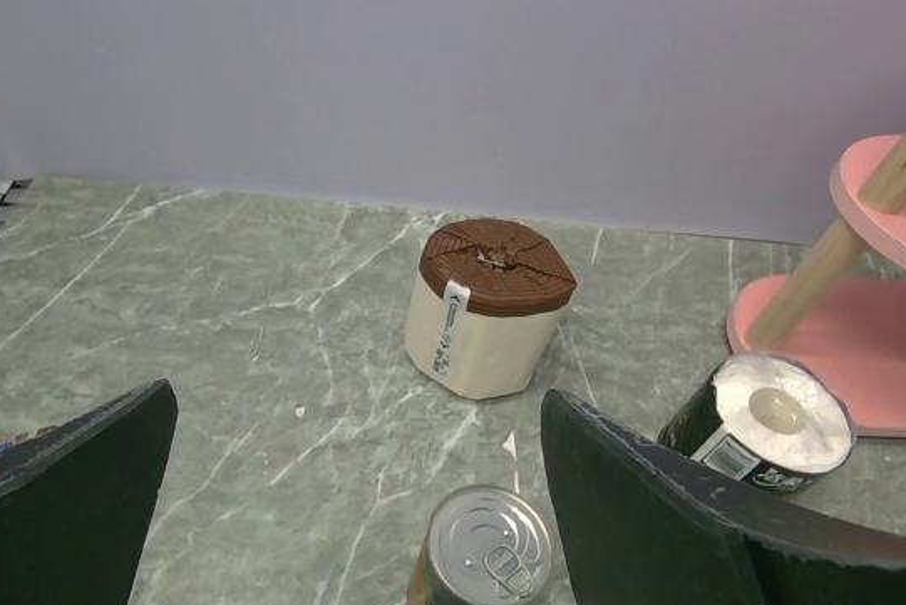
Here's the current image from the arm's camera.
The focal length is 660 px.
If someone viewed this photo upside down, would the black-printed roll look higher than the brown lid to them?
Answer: yes
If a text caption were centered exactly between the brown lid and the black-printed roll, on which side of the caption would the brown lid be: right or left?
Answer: left
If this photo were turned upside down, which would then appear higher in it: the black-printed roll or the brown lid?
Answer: the black-printed roll
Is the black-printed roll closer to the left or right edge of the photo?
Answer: right
